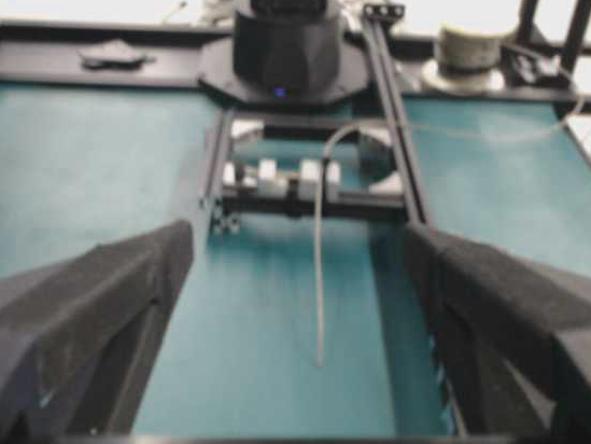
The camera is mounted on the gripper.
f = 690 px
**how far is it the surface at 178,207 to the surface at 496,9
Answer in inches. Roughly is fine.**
About 25 inches

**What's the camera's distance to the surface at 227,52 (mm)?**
About 904 millimetres

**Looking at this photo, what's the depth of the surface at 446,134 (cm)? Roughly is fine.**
About 75 centimetres

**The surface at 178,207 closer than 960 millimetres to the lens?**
Yes

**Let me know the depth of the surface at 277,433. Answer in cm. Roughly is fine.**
About 42 centimetres

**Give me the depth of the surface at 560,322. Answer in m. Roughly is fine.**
About 0.10 metres

